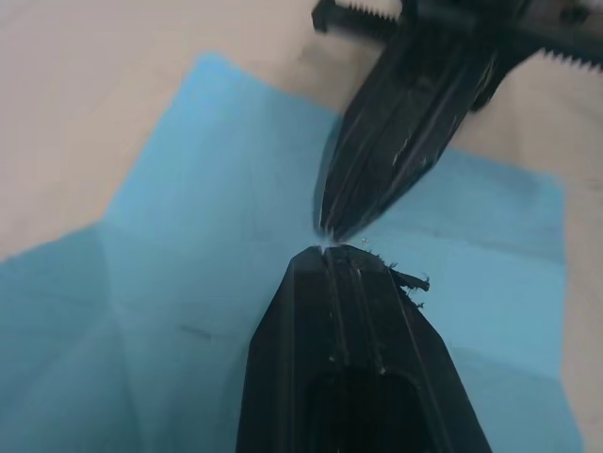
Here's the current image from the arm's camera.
**Estimate how far from the lens the point at (x=491, y=373) is. No need to be exact.**
9 centimetres or so.

**Please estimate how far the point at (x=491, y=373) lies from the point at (x=543, y=186). No need to be exact.**
It's about 7 centimetres.

**What's farther from the viewpoint: the point at (x=88, y=293) or the point at (x=223, y=79)?**
That's the point at (x=223, y=79).

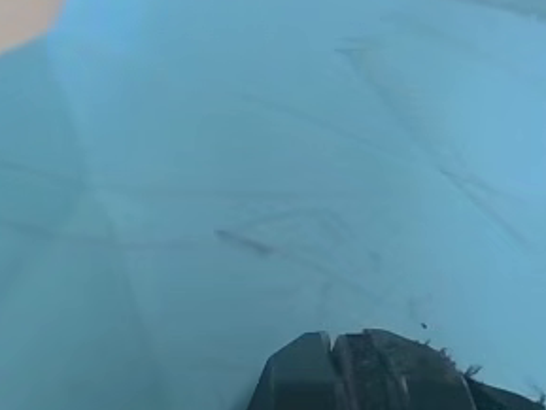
**Estimate how far from the lens the point at (x=291, y=59) is. No need to be exact.**
12 centimetres or so.

**Please estimate how far the point at (x=180, y=129) lies from the point at (x=152, y=327). No need to be exact.**
It's about 3 centimetres.

**What's farther from the viewpoint: the point at (x=152, y=327) or the point at (x=74, y=10)?**
That's the point at (x=74, y=10).

